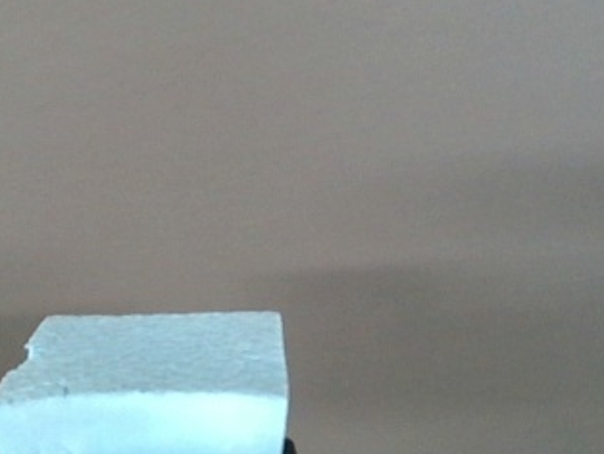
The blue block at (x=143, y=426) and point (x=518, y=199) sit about 256 mm from each other.
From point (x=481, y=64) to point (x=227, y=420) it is 243 mm.
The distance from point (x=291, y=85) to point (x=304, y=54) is 14 mm.
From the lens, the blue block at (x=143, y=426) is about 131 mm away.
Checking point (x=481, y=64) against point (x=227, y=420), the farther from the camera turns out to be point (x=481, y=64).
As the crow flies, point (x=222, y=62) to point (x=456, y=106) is 104 mm.
